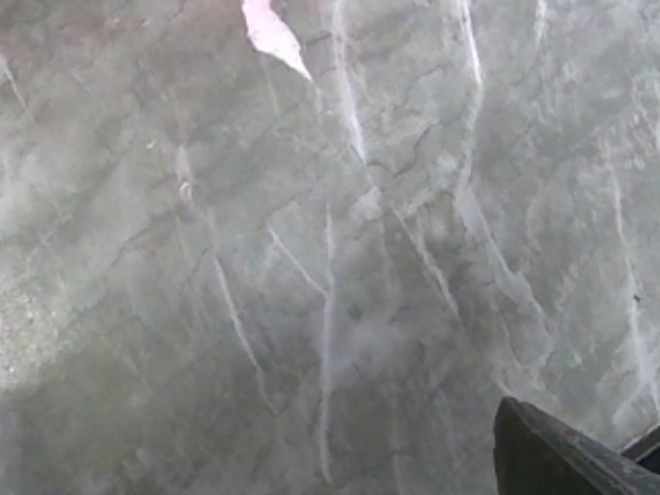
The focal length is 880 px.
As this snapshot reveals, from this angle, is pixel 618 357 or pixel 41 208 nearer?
pixel 41 208

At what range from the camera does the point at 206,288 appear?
175 millimetres

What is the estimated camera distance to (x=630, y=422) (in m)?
0.19

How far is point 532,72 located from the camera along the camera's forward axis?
194 millimetres

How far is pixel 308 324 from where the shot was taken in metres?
0.18

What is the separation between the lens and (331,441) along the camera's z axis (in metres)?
0.18

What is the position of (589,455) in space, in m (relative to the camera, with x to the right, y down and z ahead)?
(0.033, 0.027, 0.114)

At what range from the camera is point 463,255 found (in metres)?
0.19

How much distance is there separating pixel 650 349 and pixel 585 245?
1.04 inches

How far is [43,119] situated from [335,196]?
60mm

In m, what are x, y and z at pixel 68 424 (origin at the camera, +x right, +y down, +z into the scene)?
(-0.051, 0.034, 0.166)

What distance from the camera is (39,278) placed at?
16.8 cm

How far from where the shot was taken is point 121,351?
0.557 feet

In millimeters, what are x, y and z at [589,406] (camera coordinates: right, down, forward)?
(55, 34, 188)

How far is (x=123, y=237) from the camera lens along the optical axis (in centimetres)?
17.3

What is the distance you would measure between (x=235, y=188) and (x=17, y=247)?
44 mm

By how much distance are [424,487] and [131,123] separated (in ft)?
0.31

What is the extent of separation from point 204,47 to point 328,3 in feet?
0.09

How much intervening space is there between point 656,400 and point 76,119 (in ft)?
0.44
